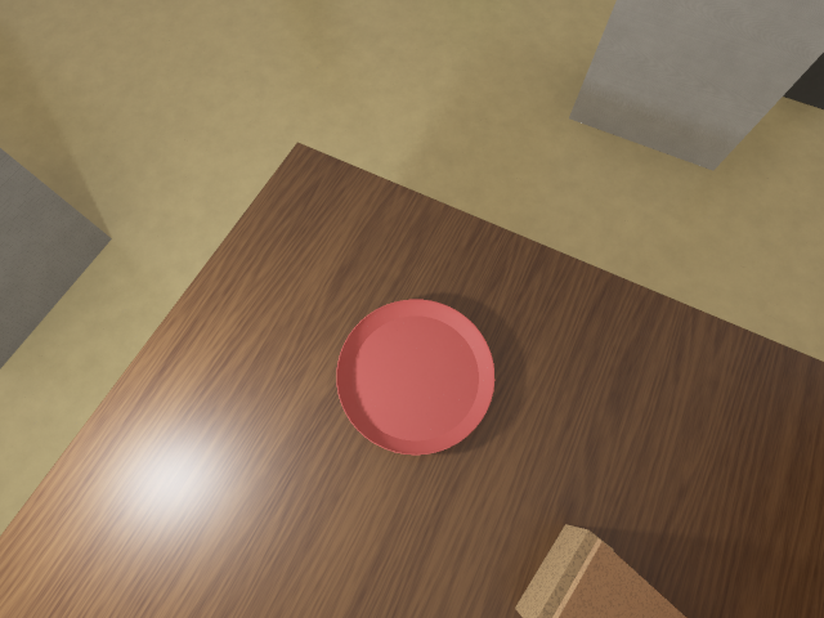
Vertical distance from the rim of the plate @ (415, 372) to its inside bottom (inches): 0.8
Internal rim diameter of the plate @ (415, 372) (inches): 9.3
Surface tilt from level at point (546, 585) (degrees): 90
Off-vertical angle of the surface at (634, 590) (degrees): 65
